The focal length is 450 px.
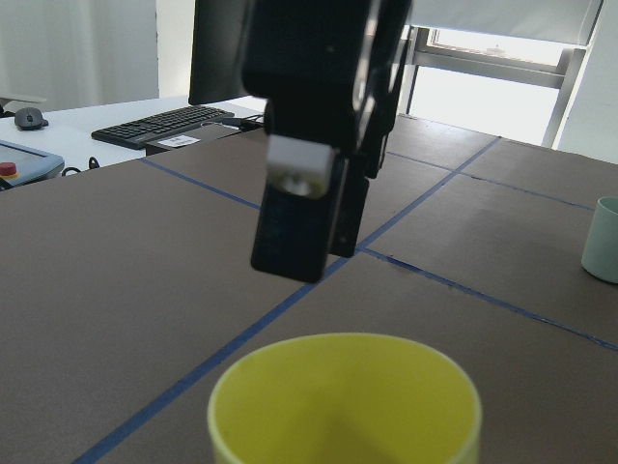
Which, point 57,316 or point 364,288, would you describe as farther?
point 364,288

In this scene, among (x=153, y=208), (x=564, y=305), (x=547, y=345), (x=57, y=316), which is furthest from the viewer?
(x=153, y=208)

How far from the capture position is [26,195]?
0.56 metres

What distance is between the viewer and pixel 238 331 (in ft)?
1.24

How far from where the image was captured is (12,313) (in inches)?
14.38

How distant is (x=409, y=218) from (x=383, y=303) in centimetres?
21.9

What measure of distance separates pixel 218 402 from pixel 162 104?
1385mm

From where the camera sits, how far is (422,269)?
1.663 ft

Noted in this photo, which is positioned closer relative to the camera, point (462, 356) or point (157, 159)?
point (462, 356)

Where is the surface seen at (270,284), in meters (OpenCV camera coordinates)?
(-0.038, 0.050, 0.445)

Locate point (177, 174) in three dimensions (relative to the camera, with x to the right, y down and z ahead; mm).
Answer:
(-198, -89, 672)

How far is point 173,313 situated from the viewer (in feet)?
1.27

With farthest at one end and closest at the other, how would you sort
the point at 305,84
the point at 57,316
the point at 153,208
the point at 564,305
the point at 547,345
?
the point at 153,208, the point at 564,305, the point at 547,345, the point at 57,316, the point at 305,84

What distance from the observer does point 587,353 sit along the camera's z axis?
1.328 feet

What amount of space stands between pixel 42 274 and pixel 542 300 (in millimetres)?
501

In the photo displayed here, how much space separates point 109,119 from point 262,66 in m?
1.24

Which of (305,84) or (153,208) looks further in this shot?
(153,208)

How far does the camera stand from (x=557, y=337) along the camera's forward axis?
0.42m

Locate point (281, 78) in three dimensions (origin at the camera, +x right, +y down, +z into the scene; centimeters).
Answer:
(-0.5, -3.0, 8.6)

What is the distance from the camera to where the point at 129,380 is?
319 millimetres

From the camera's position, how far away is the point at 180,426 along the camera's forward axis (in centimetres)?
28.9

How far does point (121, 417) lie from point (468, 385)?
0.24 m

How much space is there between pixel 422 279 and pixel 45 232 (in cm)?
41.1
